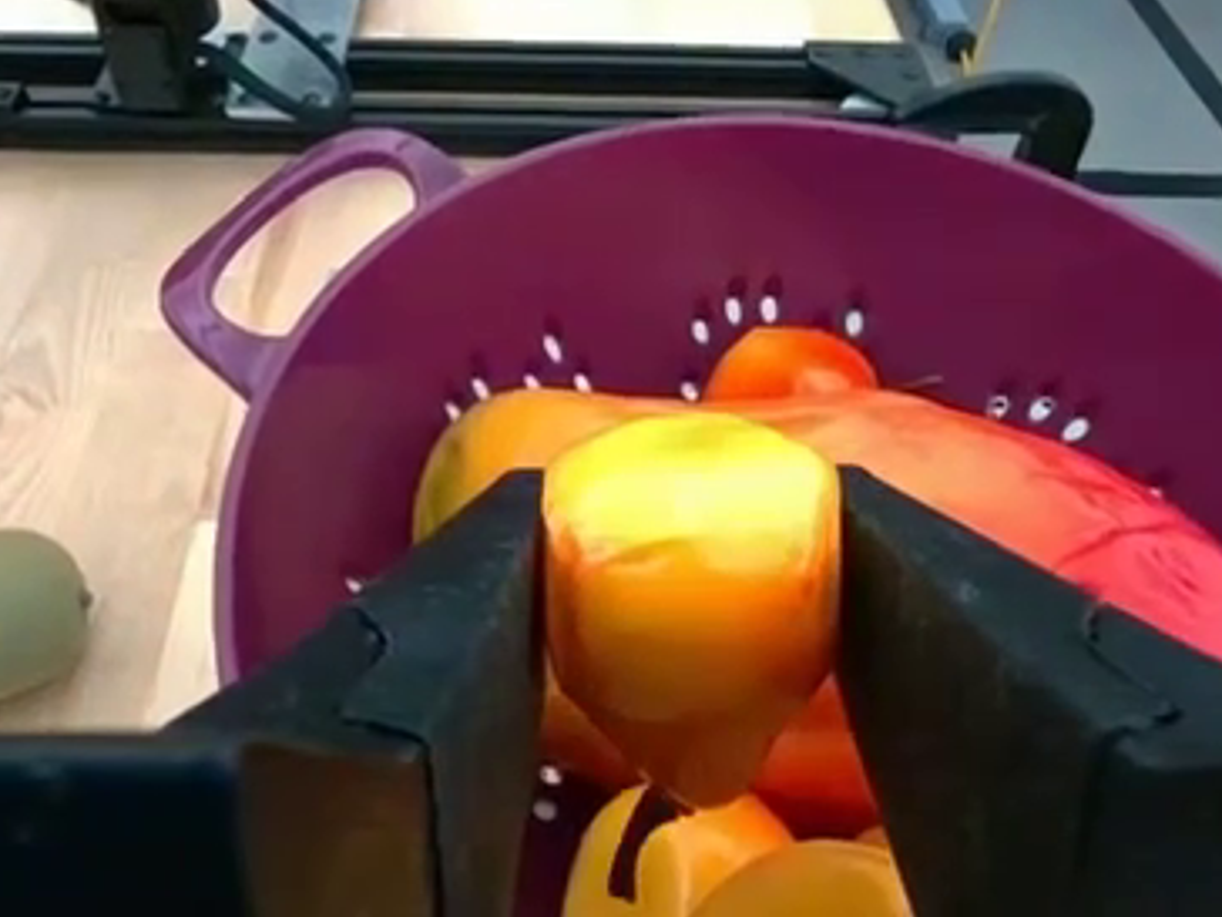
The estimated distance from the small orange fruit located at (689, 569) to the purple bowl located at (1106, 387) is 0.12 m.
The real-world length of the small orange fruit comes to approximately 0.04 m.
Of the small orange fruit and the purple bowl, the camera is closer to the small orange fruit.
